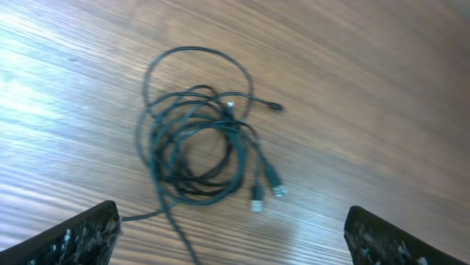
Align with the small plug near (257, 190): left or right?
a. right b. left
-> a
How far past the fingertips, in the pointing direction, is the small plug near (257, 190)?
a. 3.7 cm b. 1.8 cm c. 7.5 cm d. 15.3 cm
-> d
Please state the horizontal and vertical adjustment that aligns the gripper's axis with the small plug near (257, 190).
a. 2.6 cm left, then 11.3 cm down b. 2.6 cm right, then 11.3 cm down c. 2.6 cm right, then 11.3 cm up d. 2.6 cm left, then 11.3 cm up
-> b
